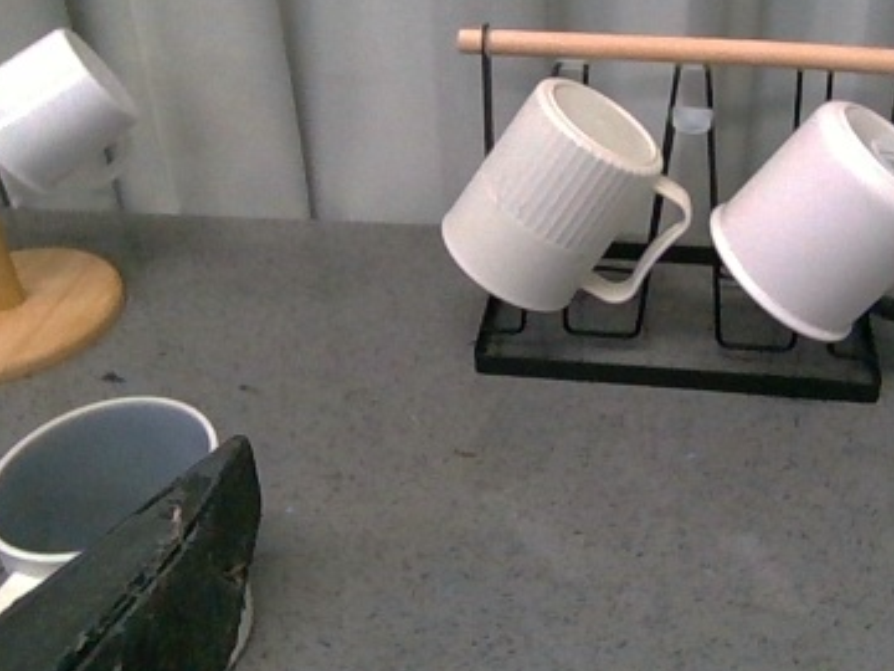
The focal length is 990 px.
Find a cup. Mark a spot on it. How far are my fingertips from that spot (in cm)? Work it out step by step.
Where the fingertips would meet: pixel (643, 463), depth ≈ 10.0 cm
Cup: pixel (572, 165), depth ≈ 47.0 cm
Ahead = object depth - fingertip depth = 47.0 - 10.0 = 37.0 cm
Right of the fingertips ≈ -0.5 cm
Down from the fingertips ≈ -5.8 cm
Straight-line distance = sqrt(ahead^2 + right^2 + down^2) = sqrt(37.0^2 + (-0.5)^2 + (-5.8)^2) = 37.5 cm
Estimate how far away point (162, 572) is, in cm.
7.8
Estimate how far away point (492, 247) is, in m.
0.496
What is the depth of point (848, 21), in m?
0.621
